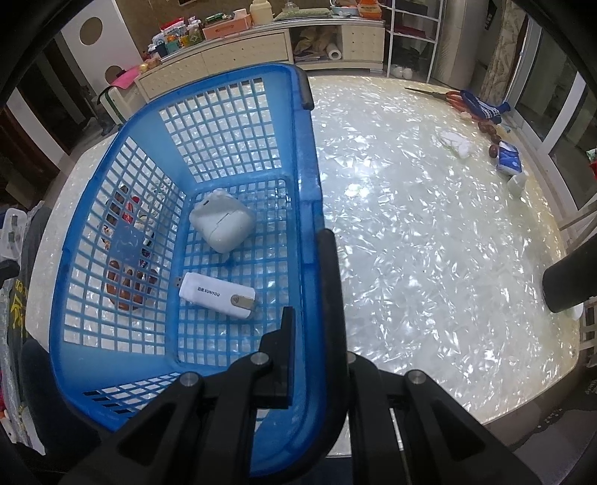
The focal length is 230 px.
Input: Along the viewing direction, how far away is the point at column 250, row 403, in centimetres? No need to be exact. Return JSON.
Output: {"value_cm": 6}
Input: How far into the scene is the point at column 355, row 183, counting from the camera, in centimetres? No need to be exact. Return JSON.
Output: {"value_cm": 26}
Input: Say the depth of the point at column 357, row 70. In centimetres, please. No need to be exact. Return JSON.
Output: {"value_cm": 121}
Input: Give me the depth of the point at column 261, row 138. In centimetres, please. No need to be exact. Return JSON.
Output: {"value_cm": 23}
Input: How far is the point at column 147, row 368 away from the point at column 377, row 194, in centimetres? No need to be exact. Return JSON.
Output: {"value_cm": 31}
